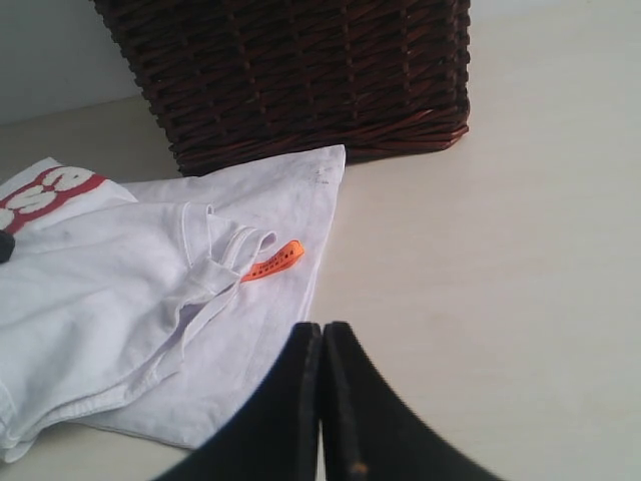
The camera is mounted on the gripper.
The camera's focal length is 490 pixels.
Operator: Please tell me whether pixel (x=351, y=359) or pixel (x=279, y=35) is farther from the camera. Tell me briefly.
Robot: Pixel (x=279, y=35), I'd say.
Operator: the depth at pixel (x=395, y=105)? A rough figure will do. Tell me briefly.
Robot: I'd say 423 mm.
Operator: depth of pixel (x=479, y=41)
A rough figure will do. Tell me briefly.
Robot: It's roughly 584 mm from the lens.
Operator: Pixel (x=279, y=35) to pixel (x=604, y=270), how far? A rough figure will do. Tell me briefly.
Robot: About 281 mm.
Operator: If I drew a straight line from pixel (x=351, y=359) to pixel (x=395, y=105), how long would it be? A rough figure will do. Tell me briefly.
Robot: Around 355 mm, point to point.
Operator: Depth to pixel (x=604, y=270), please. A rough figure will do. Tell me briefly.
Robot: About 310 mm.
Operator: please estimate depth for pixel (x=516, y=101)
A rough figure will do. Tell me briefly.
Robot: Maybe 472 mm.
